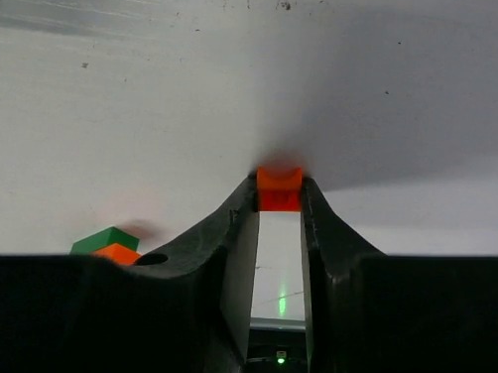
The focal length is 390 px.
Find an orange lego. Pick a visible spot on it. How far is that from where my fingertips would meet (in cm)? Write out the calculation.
Where the fingertips would meet: at (279, 186), depth ≈ 14.9 cm
Orange lego: at (278, 185), depth ≈ 13.8 cm
Forward = object depth - fingertip depth = 13.8 - 14.9 = -1.1 cm
Right of the fingertips ≈ 0.0 cm
Down from the fingertips ≈ -0.2 cm
Total distance = √(forward² + right² + down²) = √((-1.1)² + 0.0² + (-0.2)²) = 1.1 cm
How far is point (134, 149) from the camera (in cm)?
13.3
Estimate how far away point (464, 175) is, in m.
0.14
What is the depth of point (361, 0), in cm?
9.1
